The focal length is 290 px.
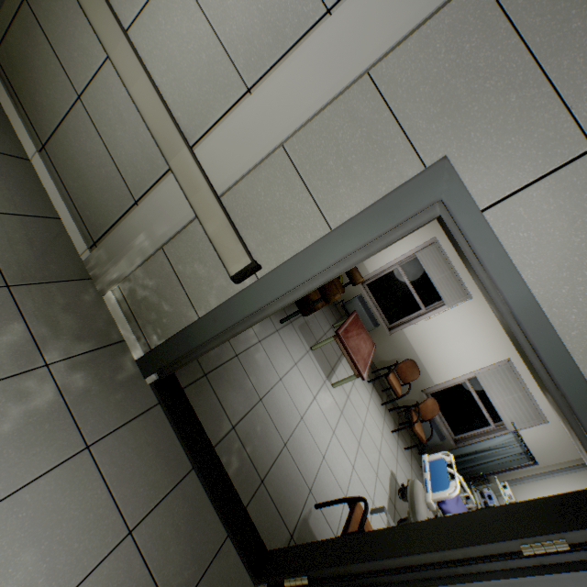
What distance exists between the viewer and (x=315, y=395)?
387cm

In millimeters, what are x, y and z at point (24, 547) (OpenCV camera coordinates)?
(-1133, 1067, 1235)

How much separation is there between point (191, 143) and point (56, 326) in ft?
4.41

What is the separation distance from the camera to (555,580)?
3.99 ft

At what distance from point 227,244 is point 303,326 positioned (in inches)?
124

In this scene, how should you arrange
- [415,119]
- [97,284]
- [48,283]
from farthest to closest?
[97,284]
[48,283]
[415,119]

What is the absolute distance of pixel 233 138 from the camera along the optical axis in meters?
1.55

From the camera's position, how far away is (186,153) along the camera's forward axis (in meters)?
1.64

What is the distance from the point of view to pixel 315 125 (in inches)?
55.9

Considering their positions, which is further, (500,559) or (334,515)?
(334,515)

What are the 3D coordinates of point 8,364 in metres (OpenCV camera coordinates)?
(-1.44, 0.36, 1.48)

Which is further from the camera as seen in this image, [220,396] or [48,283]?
[220,396]

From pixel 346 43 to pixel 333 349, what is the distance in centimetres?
445

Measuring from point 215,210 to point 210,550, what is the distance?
2.08 m

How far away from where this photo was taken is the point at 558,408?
125cm

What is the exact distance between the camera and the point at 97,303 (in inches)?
80.0

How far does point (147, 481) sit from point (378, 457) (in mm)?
3817

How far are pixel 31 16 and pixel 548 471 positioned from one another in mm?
8955

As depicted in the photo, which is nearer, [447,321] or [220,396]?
[220,396]

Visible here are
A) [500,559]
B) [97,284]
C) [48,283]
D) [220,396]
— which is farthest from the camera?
[220,396]

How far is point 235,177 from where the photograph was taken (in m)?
1.58

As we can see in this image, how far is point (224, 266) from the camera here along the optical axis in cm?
165

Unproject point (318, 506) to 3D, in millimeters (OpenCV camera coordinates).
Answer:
(240, 2029, 2793)
